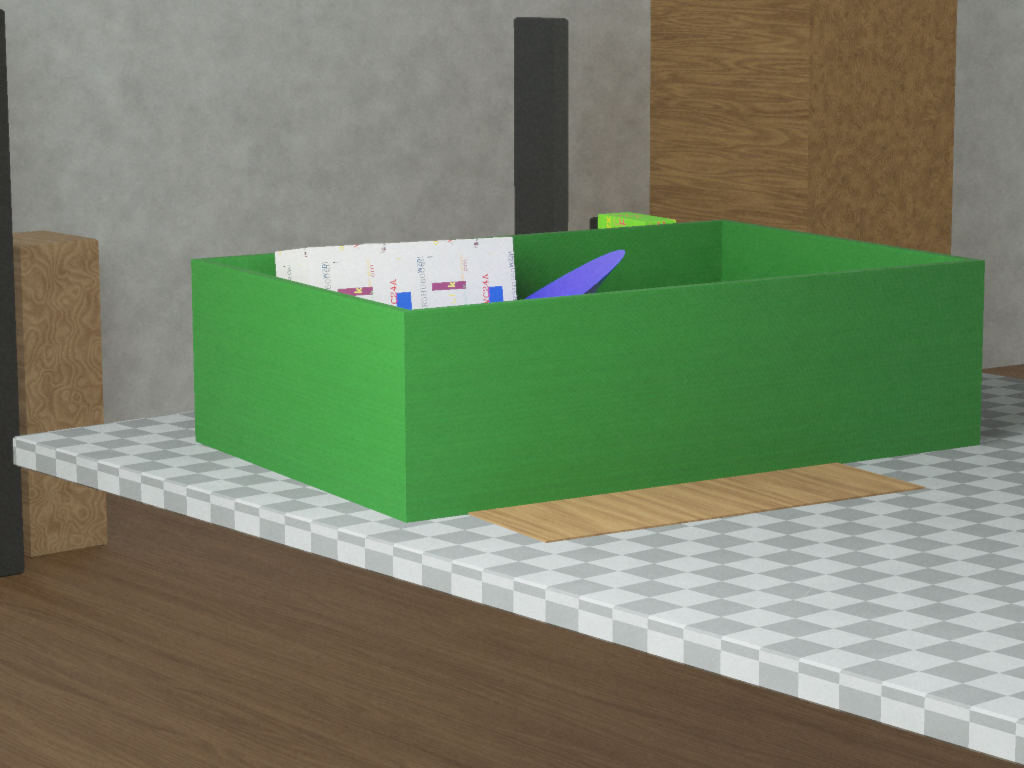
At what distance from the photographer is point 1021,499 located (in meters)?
2.213

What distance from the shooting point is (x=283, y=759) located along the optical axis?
3594 mm

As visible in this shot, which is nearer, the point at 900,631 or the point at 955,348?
the point at 900,631

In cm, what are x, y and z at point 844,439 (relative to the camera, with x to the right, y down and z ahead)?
(29.3, 4.9, 235.7)

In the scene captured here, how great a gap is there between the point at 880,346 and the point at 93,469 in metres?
0.710

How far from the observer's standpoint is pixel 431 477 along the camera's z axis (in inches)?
84.26

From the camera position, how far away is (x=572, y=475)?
7.255 ft

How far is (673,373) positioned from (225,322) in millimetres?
419

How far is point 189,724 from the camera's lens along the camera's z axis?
3752 mm

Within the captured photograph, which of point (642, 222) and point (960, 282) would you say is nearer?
point (960, 282)

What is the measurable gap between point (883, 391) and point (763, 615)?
56.9 cm

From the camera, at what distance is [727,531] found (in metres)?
2.101

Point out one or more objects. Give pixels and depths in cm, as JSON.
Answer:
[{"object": "box", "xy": [409, 271], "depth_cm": 243.9}]

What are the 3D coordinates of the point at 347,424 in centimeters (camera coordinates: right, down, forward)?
(-13.6, 3.3, 220.6)

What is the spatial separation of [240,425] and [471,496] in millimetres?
309

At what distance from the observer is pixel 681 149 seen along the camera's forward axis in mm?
5577

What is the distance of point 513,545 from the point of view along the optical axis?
2056 mm
